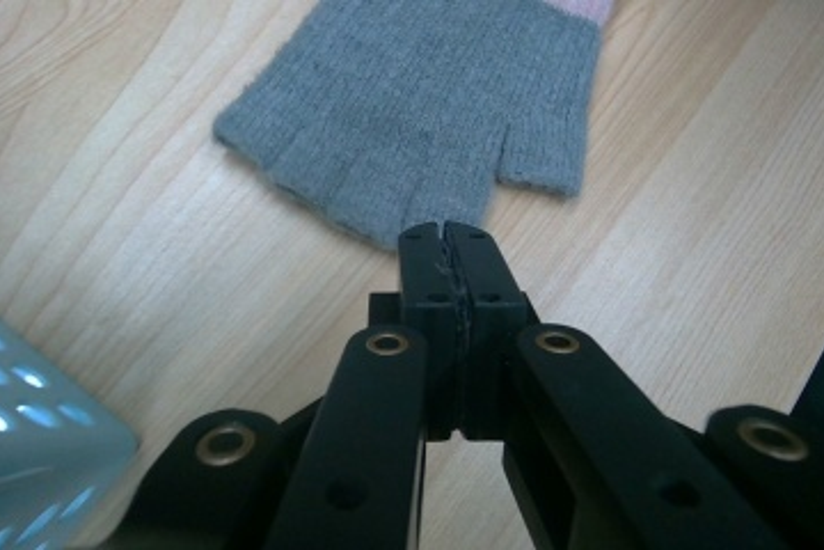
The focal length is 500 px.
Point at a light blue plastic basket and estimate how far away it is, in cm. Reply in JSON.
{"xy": [28, 450], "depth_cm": 8.9}
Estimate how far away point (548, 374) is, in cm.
6.9
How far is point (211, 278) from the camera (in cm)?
15.4
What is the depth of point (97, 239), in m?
0.154
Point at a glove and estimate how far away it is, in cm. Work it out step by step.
Position in the image: (415, 101)
Edge pixels: (216, 123), (584, 123)
Size in the image = 584 - 216 = 368 px
True size ≈ 12.7 cm
Depth = focal length * true size / size in the image = 500 * 12.7 / 368 = 17.3 cm
